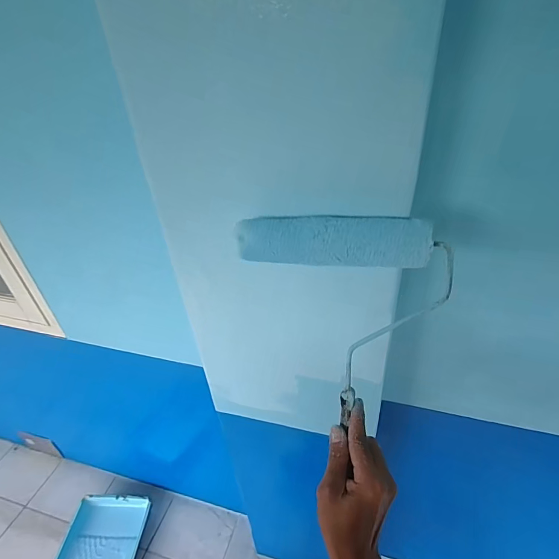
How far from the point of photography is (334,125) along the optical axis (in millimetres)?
557

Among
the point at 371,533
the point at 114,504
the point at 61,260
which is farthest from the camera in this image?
the point at 114,504

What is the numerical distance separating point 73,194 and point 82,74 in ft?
0.951

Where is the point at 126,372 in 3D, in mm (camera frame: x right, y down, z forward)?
(-751, 466, 1792)

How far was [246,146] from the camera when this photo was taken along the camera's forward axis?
55.0 centimetres

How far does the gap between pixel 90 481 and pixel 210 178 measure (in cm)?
165.6

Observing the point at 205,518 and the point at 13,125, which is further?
the point at 205,518

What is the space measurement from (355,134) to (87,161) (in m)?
0.749

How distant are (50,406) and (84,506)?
1.849ft

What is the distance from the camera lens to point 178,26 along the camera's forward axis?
0.446m

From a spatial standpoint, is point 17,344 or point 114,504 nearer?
point 114,504

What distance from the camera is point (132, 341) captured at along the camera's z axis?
3.861 feet

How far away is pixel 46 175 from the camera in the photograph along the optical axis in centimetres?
92.5

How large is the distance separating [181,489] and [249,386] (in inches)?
44.01

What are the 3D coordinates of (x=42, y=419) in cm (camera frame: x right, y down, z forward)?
(-115.5, 68.9, 177.8)

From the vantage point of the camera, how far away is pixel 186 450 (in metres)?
1.605

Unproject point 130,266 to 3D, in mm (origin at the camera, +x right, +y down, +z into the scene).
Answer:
(-455, -36, 1132)

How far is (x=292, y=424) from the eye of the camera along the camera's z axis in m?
0.758

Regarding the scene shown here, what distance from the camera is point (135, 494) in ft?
4.889

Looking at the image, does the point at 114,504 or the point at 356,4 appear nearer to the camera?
the point at 356,4

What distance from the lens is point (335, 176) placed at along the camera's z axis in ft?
1.918

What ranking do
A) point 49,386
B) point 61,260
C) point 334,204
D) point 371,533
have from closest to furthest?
point 371,533, point 334,204, point 61,260, point 49,386

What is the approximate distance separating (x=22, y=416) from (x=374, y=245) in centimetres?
206.8
